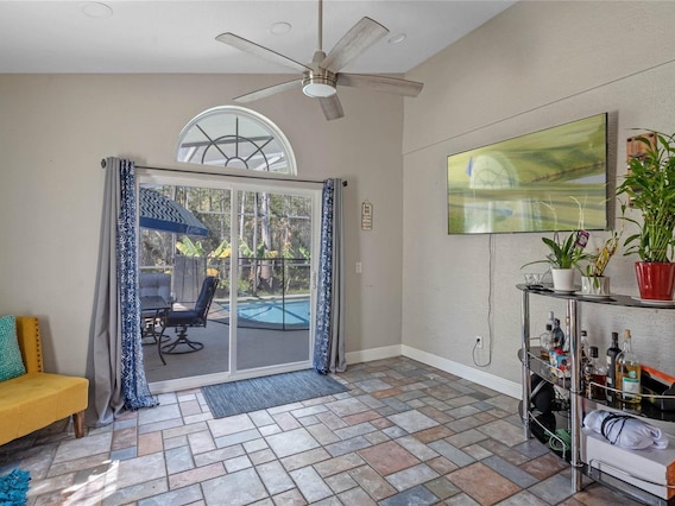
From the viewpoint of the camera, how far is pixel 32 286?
3077 millimetres

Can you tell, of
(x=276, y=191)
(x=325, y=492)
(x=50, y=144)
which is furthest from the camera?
(x=276, y=191)

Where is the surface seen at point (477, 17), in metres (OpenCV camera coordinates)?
(1.33, -2.25, 3.49)

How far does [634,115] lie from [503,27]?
155cm

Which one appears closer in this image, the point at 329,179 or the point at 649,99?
the point at 649,99

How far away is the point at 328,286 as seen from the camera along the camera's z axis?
4.15 meters

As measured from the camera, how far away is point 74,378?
8.93ft

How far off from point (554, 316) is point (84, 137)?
4.22 meters

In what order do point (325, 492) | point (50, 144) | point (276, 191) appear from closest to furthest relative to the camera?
point (325, 492)
point (50, 144)
point (276, 191)

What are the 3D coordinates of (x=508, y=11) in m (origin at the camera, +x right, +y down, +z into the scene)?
(1.58, -2.24, 3.39)

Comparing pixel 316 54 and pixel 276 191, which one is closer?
pixel 316 54

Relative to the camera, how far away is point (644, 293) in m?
2.01

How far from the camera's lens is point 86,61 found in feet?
9.81

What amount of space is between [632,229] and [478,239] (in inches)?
51.8

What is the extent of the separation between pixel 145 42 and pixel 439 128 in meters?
2.97

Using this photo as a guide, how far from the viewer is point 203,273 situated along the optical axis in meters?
3.78

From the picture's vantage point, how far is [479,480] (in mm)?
2218

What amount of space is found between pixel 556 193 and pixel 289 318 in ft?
9.91

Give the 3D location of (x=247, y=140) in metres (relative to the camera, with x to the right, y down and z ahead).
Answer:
(-0.98, -1.22, 4.01)

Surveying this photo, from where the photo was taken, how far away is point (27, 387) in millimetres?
2553

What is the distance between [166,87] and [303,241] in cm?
204

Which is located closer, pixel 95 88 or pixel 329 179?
pixel 95 88

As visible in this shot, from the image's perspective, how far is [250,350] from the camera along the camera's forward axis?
13.6 ft
